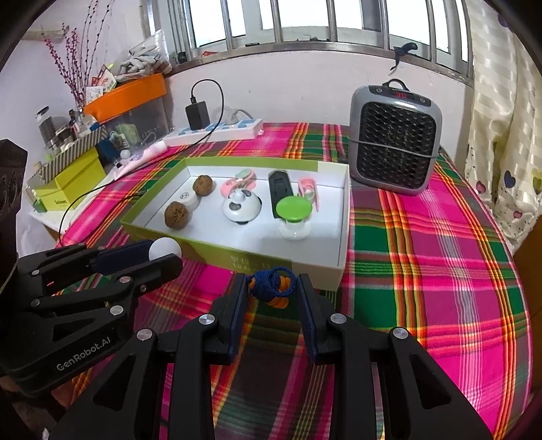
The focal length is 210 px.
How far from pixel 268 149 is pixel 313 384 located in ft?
1.18

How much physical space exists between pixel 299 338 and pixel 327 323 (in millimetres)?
72

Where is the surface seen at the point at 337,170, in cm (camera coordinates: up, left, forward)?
(6.8, -8.1, 23.5)

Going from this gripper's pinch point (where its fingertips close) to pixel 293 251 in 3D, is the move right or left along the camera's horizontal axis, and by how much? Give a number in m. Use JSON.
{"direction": "right", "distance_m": 0.021}

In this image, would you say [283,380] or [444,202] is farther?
[444,202]

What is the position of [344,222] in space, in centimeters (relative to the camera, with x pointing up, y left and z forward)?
(0.4, -7.0, 18.5)

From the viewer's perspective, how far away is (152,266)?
0.377ft

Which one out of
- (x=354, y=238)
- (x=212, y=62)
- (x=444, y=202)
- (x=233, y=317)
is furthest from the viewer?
(x=212, y=62)

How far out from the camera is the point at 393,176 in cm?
21.7

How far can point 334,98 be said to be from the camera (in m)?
0.45

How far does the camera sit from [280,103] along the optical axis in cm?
49.4

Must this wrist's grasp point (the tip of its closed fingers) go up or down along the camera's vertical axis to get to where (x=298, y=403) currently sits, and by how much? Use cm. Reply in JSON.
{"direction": "down", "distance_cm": 8.0}

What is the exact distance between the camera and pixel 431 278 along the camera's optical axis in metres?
0.15

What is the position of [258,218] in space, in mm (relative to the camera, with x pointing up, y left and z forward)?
(9, 12, 227)

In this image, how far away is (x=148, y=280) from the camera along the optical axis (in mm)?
107

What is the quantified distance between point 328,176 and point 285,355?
202 millimetres

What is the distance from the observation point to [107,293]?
7.9 centimetres

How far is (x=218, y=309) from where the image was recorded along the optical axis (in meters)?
0.09

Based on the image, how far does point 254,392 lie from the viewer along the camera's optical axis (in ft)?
0.35

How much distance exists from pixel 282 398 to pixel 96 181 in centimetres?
58.8

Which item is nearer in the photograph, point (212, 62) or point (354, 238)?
point (354, 238)

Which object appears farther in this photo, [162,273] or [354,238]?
[354,238]

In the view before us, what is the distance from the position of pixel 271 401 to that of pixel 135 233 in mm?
211

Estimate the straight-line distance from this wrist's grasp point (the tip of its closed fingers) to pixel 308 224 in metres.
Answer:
0.10

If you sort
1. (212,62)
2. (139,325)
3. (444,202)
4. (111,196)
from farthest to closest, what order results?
(212,62)
(111,196)
(444,202)
(139,325)

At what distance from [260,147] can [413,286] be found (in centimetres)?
33.7

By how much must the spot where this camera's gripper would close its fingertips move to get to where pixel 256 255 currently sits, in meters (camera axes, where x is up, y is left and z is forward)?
(0.016, 0.011, 0.021)
